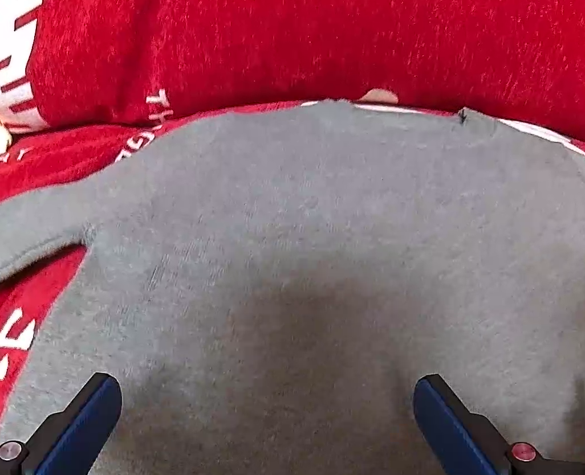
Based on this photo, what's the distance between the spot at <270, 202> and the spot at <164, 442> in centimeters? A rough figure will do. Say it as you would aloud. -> fifteen centimetres
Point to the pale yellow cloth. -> no pale yellow cloth in view
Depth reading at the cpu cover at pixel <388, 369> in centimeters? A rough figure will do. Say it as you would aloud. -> no cpu cover visible
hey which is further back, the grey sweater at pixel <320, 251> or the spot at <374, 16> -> the spot at <374, 16>
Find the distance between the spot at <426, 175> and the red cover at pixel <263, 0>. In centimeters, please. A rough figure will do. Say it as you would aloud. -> twenty-two centimetres
